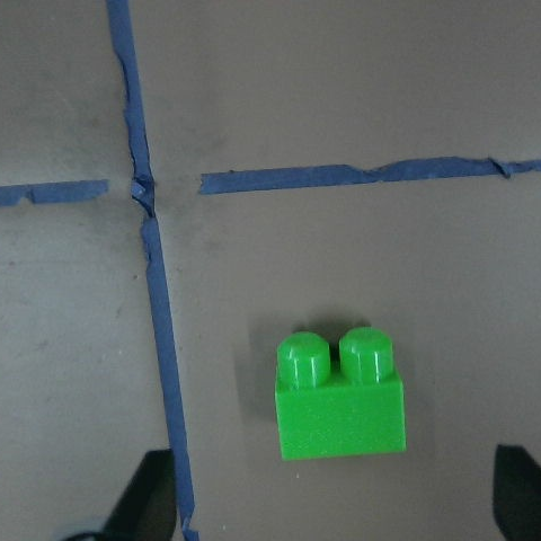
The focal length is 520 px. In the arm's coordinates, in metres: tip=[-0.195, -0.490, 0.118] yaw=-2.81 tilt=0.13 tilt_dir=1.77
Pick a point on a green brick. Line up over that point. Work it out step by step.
Green brick: pixel (337, 408)
Going straight down, the gripper lands at: (321, 342)
Offset right in the picture ≈ 0.008 m
Offset up in the picture ≈ -0.031 m
Picture right, in the arm's axes = (cos(yaw), sin(yaw)) = (cos(-2.81), sin(-2.81)) = (-0.946, -0.326)
Picture up, in the arm's axes = (-sin(yaw), cos(yaw)) = (0.326, -0.946)
Move = offset right × picture right + offset up × picture up = 0.008 × (-0.946, -0.326) + (-0.031) × (0.326, -0.946) = (-0.018, 0.027) m
New position = tip + move = (-0.195, -0.490) + (-0.018, 0.027) = (-0.213, -0.463) m
Length of the move = √((-0.018)² + 0.027²) = 0.032 m
Lined up before the move (within 0.02 m)? 0.032 ≥ 0.02, so no
